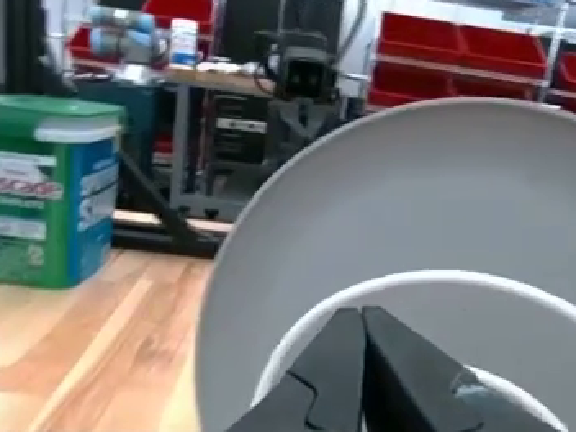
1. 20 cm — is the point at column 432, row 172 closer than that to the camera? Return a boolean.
false
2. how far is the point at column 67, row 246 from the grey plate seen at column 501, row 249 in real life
about 46.9 cm
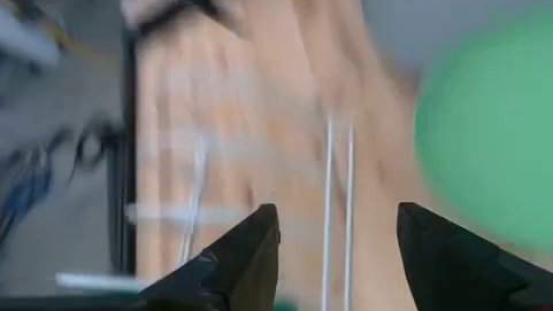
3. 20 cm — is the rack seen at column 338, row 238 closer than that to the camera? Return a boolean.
false
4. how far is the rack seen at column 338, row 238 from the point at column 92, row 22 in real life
about 285.2 cm
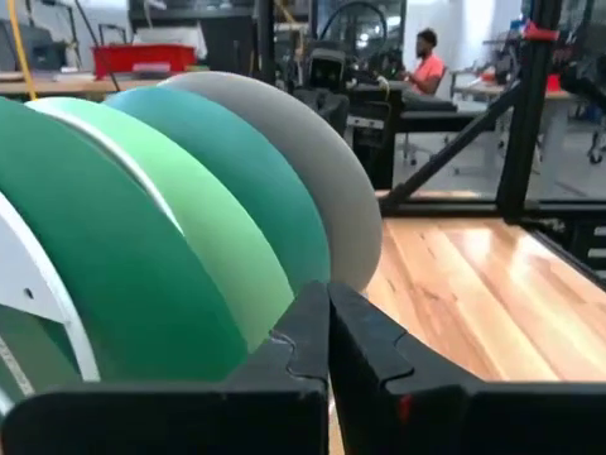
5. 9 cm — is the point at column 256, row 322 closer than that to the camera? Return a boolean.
false
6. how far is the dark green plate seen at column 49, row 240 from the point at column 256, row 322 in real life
about 8.9 cm
